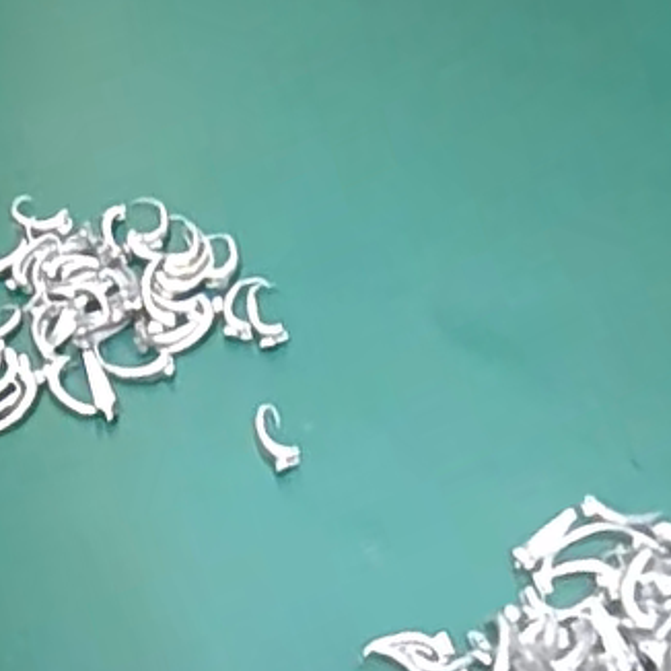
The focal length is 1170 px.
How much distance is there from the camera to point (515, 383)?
13.16 inches

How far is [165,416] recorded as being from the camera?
318 mm

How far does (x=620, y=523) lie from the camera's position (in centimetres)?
30.8

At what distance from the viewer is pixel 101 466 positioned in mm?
309

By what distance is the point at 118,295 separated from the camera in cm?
33.1

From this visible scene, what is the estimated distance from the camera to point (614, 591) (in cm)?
29.2

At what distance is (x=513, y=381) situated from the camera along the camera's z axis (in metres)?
0.335

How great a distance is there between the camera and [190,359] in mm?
326

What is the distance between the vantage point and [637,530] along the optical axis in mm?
307
